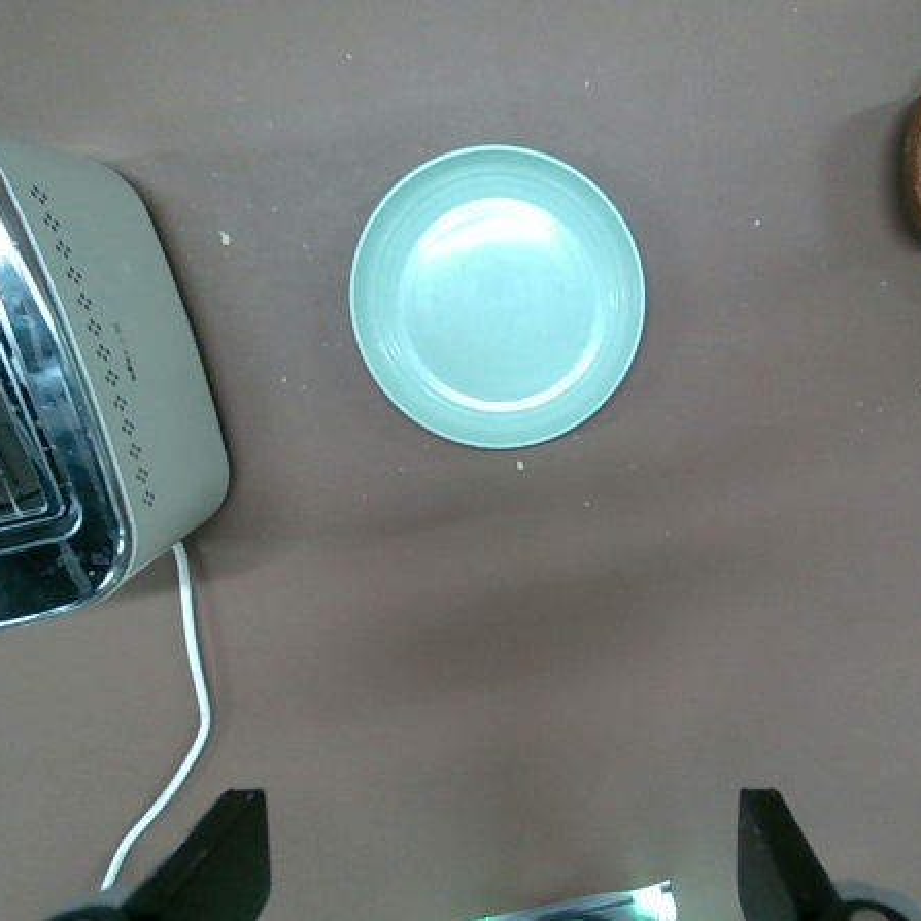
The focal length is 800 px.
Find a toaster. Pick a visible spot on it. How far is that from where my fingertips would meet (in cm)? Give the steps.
Where the fingertips would meet: pixel (506, 805), depth ≈ 16.4 cm
Toaster: pixel (52, 396), depth ≈ 38.1 cm
Forward = object depth - fingertip depth = 38.1 - 16.4 = 21.7 cm
Right of the fingertips ≈ -23.2 cm
Down from the fingertips ≈ -11.4 cm
Total distance = sqrt(forward^2 + right^2 + down^2) = sqrt(21.7^2 + (-23.2)^2 + (-11.4)^2) = 33.8 cm
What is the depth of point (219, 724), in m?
0.627
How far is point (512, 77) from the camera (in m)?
0.525
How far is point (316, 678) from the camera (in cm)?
62.3
